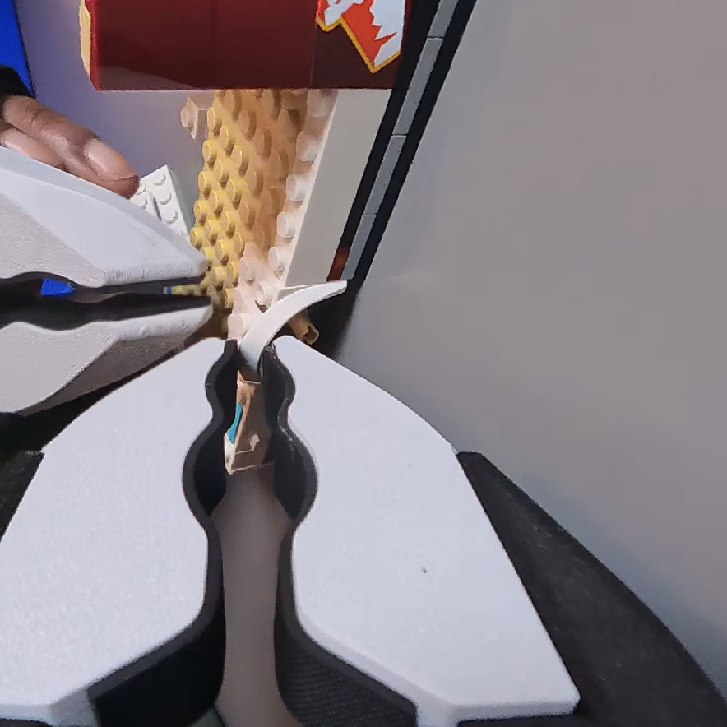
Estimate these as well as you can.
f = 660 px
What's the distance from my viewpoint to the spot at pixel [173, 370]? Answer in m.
0.110 meters from the camera.

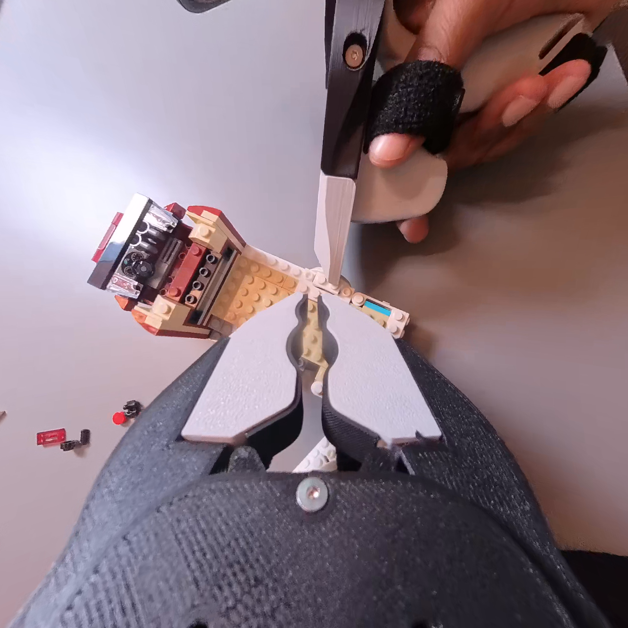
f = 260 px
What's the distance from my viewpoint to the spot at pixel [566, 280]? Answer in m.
0.165 meters from the camera.

